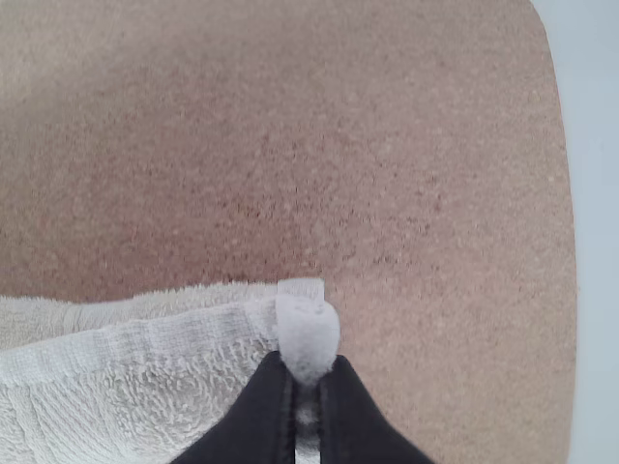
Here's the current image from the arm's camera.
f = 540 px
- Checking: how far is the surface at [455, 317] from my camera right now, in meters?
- 0.184 m
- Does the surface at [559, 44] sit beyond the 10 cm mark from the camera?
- Yes
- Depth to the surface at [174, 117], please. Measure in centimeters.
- 18.2 cm
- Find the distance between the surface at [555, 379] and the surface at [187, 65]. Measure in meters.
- 0.186 m
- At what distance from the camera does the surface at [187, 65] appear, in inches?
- 7.2 in
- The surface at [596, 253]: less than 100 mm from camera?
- No
